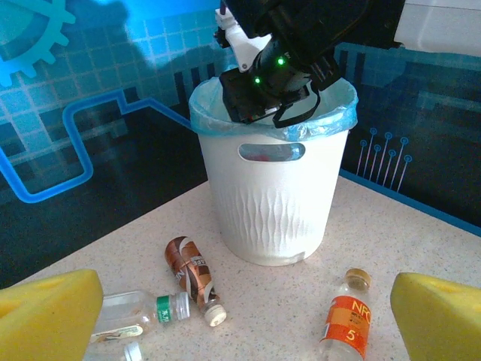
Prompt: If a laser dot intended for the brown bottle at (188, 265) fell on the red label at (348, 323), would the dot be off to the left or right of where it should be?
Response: Right

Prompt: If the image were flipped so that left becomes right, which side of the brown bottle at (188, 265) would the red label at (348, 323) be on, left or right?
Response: Left

